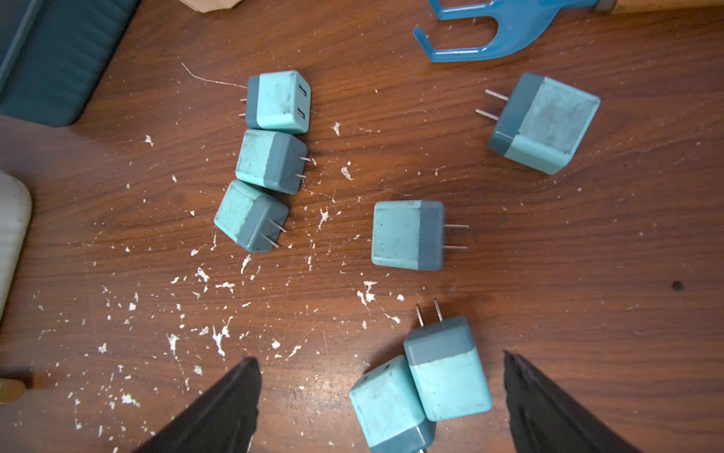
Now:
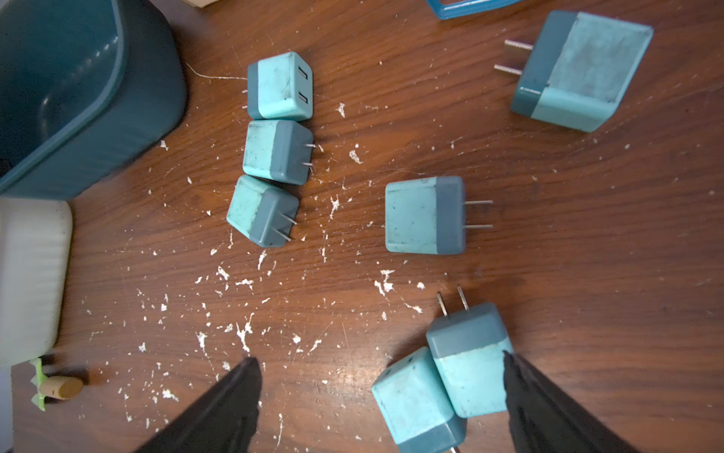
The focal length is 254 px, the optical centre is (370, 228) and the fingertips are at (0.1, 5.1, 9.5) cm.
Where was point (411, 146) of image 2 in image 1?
[399, 169]
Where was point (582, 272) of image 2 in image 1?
[540, 293]
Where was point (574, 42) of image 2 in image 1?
[541, 101]
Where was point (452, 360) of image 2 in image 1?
[426, 367]
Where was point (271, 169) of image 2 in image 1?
[265, 177]
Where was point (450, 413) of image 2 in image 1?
[421, 417]
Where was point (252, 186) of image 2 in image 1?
[243, 192]
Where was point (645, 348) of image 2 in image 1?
[588, 361]
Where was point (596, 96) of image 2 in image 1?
[556, 147]
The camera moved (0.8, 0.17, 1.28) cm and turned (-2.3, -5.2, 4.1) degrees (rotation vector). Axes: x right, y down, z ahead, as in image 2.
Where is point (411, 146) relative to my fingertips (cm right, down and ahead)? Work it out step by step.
Match in image 1: (399, 169)
Lens distortion: small
With the camera's turn undone = (399, 169) rotated by (2.3, 5.2, -4.1) degrees = (418, 154)
Disparity in y = 154 - 146 = 8 px, too small to triangulate
Depth by eye ~ 18.0 cm
Right of the camera ~ 2.9 cm
Down from the camera ~ -5.4 cm
From the fingertips = (right, down, depth) - fingertips = (2.9, -5.4, 18.0) - (0.1, 5.1, 9.5) = (2.8, -10.5, 8.5) cm
Between the fingers? no
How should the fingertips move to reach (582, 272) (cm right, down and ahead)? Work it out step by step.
Match in image 1: (540, 293)
Lens distortion: small
With the camera's turn undone = (540, 293) rotated by (2.3, 5.2, -4.1) degrees = (578, 273)
Disparity in x = 578 - 582 = -4 px, too small to triangulate
Depth by eye ~ 14.1 cm
Right of the camera ~ 11.7 cm
Down from the camera ~ 2.3 cm
From the fingertips = (right, down, depth) - fingertips = (11.7, 2.3, 14.1) - (0.1, 5.1, 9.5) = (11.6, -2.8, 4.6) cm
Between the fingers? no
